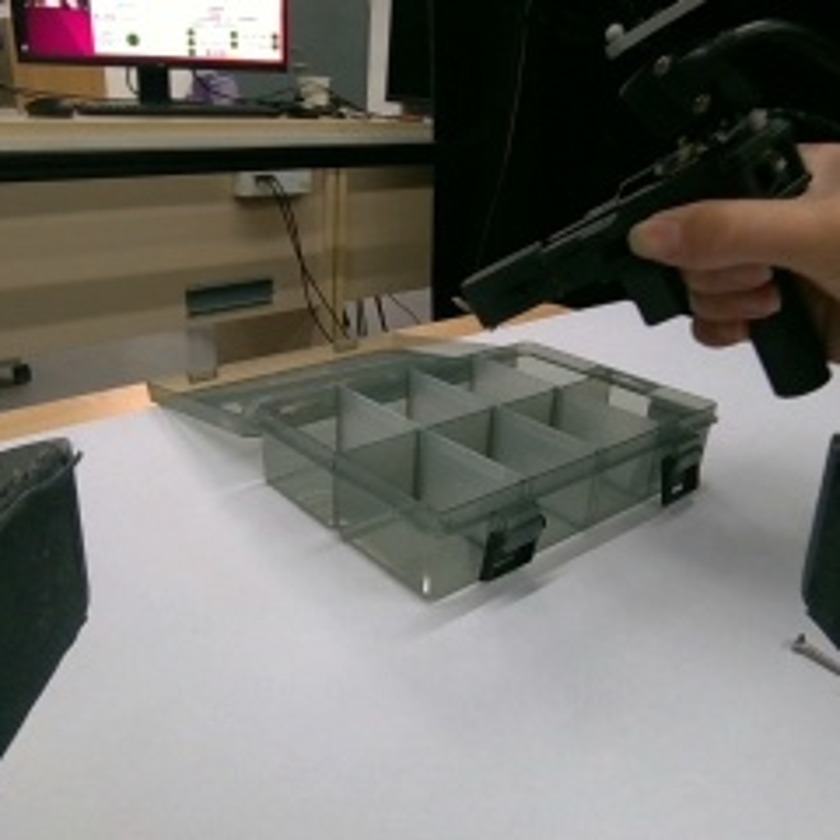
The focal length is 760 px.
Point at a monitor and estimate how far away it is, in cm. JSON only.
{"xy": [152, 36], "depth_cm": 164.0}
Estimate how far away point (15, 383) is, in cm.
200.8
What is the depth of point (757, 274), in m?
0.28
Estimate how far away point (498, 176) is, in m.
1.54
